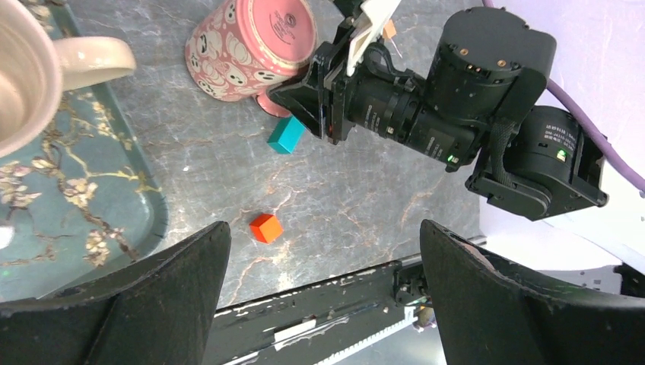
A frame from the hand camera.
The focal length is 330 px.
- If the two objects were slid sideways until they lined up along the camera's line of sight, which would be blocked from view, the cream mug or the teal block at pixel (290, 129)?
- The teal block
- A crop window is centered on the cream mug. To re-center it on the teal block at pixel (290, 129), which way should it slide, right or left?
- Right
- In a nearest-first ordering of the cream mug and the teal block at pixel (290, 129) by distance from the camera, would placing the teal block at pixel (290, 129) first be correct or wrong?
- Wrong
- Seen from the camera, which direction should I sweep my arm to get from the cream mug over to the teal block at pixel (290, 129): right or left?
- Right
